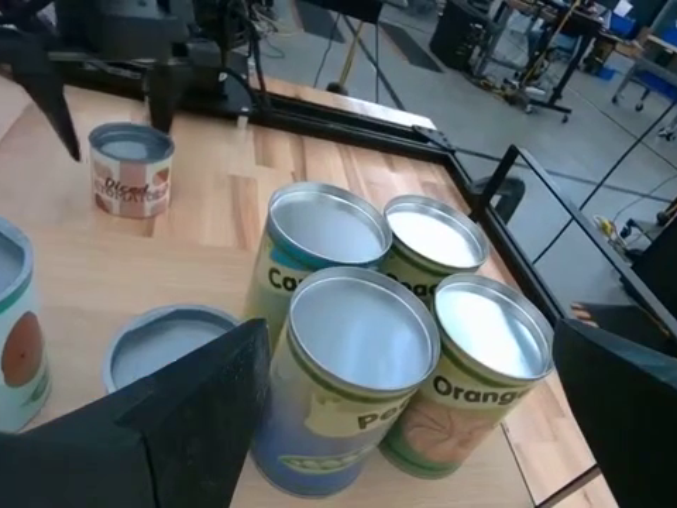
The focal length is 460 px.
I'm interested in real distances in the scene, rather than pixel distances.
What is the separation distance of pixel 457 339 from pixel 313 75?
3113 mm

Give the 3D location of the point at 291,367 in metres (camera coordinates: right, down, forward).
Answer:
(-0.019, 0.046, 0.188)

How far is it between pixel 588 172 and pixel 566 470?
3.39m

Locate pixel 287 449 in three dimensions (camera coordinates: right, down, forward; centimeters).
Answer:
(-2.3, 8.9, 21.0)

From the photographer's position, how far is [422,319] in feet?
0.69

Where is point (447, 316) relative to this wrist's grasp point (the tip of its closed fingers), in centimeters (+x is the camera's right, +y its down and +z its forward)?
(3.3, 1.1, 10.7)

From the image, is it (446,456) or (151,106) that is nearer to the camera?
(446,456)

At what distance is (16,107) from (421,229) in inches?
17.58

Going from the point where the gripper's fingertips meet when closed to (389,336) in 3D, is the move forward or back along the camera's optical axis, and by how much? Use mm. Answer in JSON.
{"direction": "forward", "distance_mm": 91}

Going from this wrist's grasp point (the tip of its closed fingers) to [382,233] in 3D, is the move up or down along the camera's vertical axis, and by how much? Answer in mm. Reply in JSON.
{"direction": "up", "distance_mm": 31}

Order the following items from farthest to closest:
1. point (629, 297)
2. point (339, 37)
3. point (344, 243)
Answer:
point (339, 37) > point (629, 297) > point (344, 243)

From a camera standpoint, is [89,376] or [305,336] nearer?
[305,336]

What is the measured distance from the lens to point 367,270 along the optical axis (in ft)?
0.73

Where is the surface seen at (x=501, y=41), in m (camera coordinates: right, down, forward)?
(1.543, -2.006, 4.183)

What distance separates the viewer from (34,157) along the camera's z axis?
0.43m

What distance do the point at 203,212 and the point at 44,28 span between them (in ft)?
0.59

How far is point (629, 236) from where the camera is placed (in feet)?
8.54

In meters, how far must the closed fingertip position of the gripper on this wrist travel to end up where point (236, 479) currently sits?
0.05

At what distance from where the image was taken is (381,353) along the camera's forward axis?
0.620ft

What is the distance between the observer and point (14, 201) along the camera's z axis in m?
0.39

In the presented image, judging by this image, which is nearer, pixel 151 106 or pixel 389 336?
pixel 389 336

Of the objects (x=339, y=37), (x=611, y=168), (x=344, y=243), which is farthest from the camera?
(x=339, y=37)

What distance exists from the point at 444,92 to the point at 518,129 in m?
0.64

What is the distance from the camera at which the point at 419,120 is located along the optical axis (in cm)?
77.5

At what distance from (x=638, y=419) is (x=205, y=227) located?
39.9cm

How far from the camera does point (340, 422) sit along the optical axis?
0.19 m

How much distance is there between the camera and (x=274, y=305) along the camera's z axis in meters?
0.25
